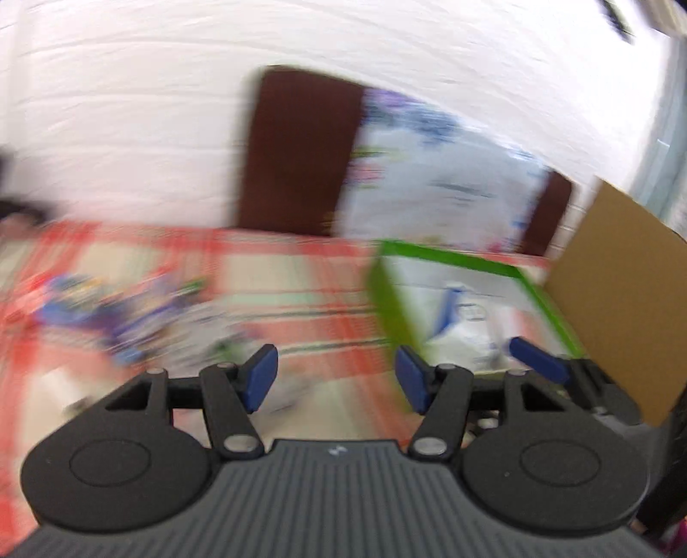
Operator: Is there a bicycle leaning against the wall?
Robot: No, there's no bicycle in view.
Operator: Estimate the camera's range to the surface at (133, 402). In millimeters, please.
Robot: 75
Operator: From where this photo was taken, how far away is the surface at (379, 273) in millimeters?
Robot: 380
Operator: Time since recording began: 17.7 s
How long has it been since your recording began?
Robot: It has been 17.7 seconds since the recording began.
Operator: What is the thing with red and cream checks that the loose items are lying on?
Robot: It is a plaid tablecloth covering the table.
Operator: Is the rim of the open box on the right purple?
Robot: No, its rim is green.
